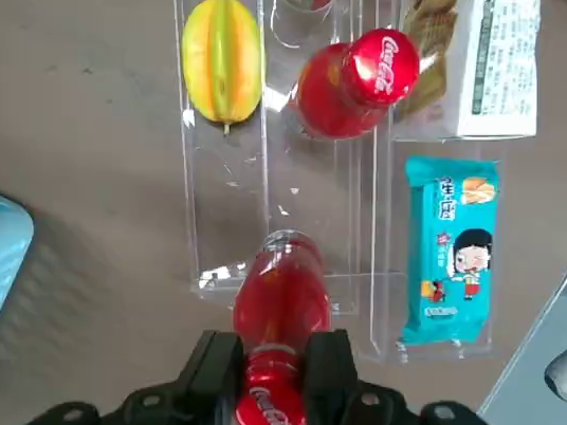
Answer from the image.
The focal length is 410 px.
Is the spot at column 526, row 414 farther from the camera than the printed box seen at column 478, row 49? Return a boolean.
True
